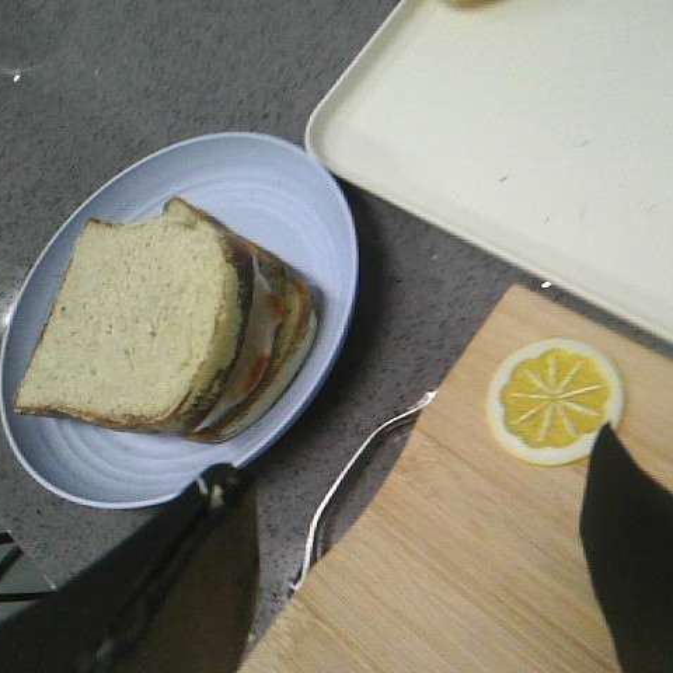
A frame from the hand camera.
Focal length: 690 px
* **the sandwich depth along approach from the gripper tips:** 20.1 centimeters.
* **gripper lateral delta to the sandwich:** Left by 10.8 centimeters.
